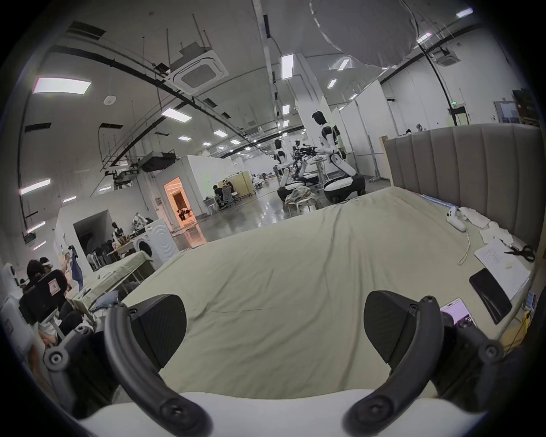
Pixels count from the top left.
The vector from the surface at (326, 287) to the surface at (176, 194) has a length of 8.0 m.
The range from the camera to the surface at (221, 248) is 1.0 m.
Checking the surface at (176, 194) against the surface at (326, 287), the one with less depth is the surface at (326, 287).
